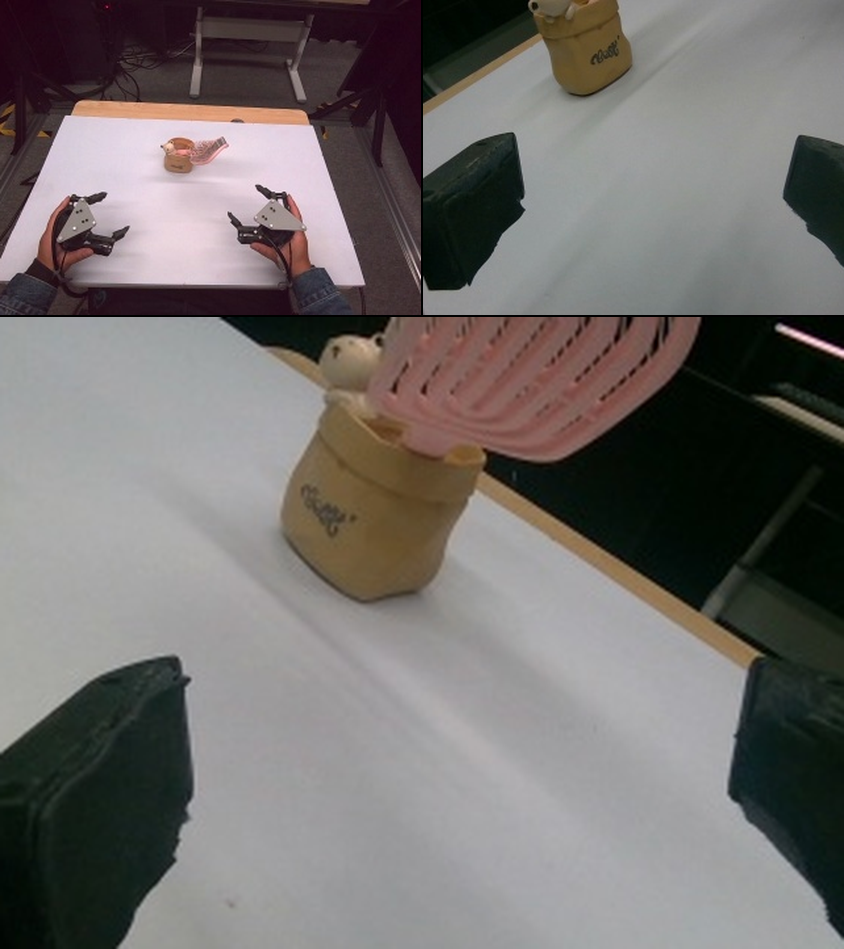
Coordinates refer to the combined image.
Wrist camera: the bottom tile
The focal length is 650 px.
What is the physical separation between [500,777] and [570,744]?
4.8 centimetres

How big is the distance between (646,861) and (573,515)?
166.4cm

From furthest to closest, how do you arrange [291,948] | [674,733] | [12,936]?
[674,733]
[291,948]
[12,936]

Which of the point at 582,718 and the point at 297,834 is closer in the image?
the point at 297,834

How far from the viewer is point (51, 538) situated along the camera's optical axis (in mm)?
262

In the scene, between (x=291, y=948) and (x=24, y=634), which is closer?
(x=291, y=948)

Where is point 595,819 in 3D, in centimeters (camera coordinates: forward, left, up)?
(24.7, -6.6, -7.1)

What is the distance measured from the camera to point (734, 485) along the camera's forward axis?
5.018 ft

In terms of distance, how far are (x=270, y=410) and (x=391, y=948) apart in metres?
0.396

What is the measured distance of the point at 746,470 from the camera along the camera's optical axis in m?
1.508

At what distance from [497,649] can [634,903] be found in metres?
0.135

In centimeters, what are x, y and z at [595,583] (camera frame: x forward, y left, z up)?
(42.9, -11.3, 3.2)

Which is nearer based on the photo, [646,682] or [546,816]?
[546,816]

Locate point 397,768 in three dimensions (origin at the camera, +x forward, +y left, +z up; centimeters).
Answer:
(23.1, 0.9, -4.9)

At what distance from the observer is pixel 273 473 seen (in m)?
0.387

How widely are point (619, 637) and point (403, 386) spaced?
224mm

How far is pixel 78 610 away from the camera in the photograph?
0.770 ft

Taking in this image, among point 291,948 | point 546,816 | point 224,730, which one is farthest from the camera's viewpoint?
point 546,816

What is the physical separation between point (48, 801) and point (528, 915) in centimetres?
17.4

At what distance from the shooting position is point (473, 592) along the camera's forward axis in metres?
0.358

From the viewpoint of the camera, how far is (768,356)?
143.2 centimetres

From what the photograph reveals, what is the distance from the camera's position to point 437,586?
34.9 cm

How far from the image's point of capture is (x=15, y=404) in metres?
0.340
